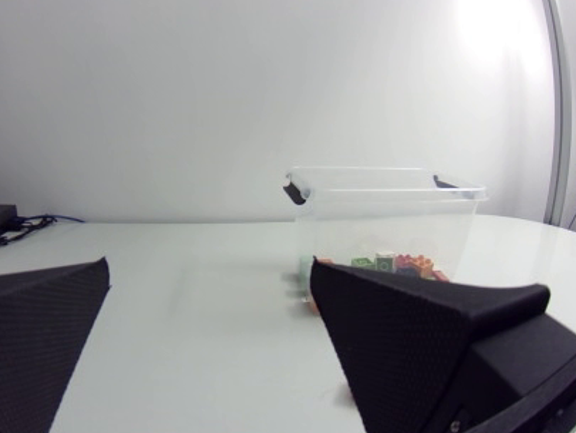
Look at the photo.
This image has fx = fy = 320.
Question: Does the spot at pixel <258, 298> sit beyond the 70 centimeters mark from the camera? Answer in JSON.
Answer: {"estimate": false}

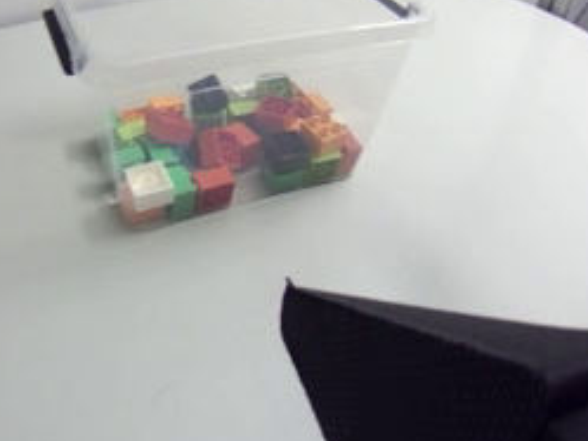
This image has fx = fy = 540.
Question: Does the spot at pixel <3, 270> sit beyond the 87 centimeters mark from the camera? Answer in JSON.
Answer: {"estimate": false}

